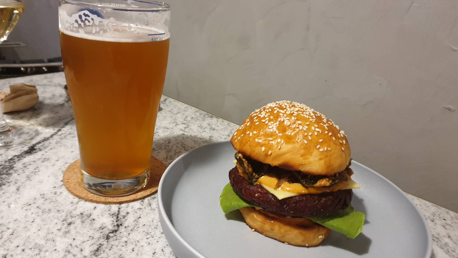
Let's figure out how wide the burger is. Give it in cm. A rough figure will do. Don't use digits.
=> twelve centimetres
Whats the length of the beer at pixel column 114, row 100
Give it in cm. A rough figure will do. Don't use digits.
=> twelve centimetres
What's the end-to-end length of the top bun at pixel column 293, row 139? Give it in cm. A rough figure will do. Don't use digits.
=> ten centimetres
